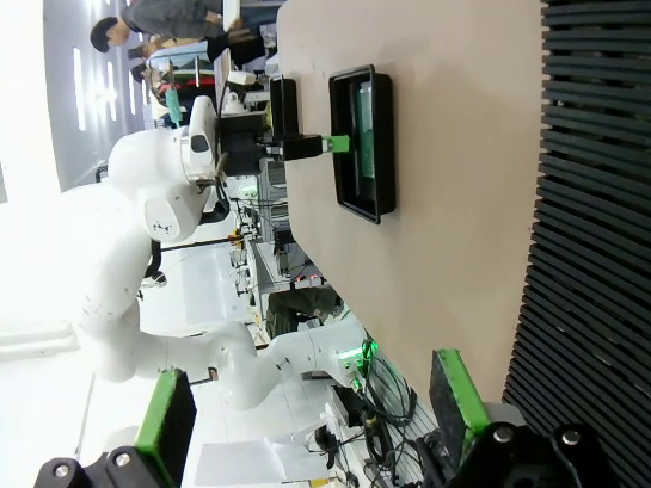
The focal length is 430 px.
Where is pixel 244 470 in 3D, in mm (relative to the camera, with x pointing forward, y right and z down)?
(1119, -236, 653)

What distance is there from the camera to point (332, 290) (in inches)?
127.94

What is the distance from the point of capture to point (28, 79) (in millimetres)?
3216

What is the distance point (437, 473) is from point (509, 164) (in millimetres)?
663

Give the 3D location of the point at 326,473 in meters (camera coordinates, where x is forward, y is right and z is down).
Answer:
(1.110, 0.002, 0.648)

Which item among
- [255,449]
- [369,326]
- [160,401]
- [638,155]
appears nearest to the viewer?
[160,401]

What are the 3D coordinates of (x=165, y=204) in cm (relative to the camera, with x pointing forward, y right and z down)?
(57.8, -22.4, -5.6)

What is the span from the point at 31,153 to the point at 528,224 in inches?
172.28

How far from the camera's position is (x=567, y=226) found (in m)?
0.244

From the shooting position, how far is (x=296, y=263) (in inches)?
134.95

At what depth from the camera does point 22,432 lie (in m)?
2.744

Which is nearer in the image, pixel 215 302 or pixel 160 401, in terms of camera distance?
pixel 160 401

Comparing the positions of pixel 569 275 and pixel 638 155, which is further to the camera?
pixel 569 275

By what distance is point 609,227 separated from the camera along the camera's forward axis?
21.4cm

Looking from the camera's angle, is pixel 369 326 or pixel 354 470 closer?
pixel 369 326

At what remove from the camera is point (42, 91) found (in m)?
3.308

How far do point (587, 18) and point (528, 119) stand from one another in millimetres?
102

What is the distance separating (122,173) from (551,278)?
547 mm

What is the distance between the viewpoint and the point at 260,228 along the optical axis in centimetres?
288.5

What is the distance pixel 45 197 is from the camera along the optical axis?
356.5 centimetres

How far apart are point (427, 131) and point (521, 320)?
0.221m

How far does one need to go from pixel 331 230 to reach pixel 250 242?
7.070ft

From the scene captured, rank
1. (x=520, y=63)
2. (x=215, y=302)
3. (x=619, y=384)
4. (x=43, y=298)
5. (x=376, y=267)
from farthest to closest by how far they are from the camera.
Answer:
(x=43, y=298), (x=215, y=302), (x=376, y=267), (x=520, y=63), (x=619, y=384)
